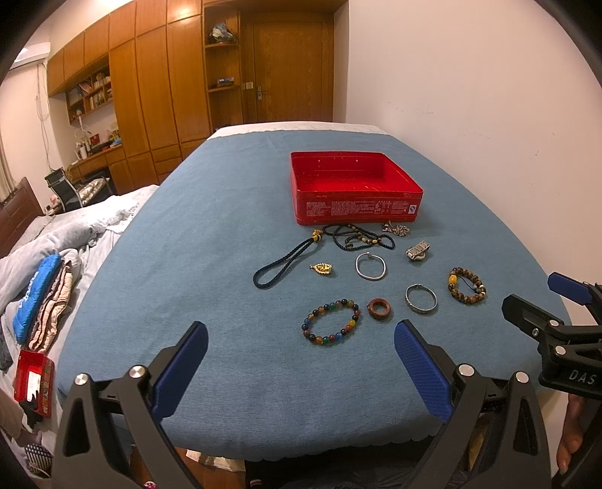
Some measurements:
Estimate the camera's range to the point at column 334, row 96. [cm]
220.8 cm.
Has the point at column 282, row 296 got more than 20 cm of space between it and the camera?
Yes.
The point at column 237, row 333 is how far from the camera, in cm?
25.3 cm.
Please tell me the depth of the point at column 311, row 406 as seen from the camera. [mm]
192 mm.
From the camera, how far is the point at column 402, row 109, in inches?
38.4 in.
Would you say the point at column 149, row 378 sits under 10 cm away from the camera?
Yes.
